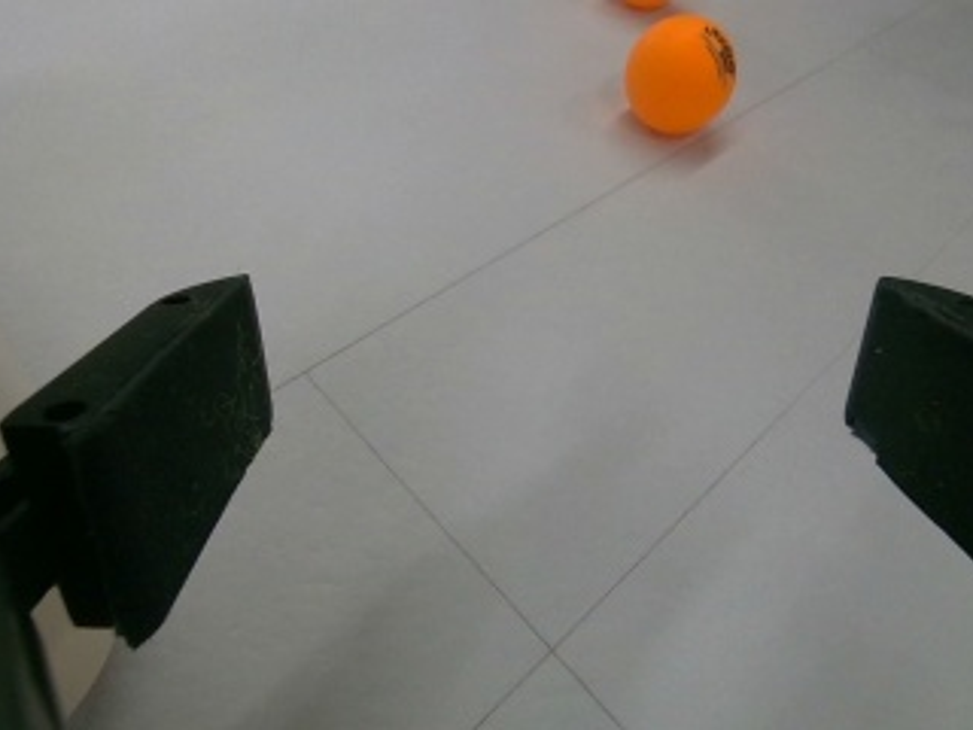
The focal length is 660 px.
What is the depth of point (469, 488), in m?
0.157
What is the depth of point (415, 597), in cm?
14.0
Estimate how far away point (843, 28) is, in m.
0.326
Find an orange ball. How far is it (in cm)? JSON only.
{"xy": [679, 71], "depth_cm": 22.6}
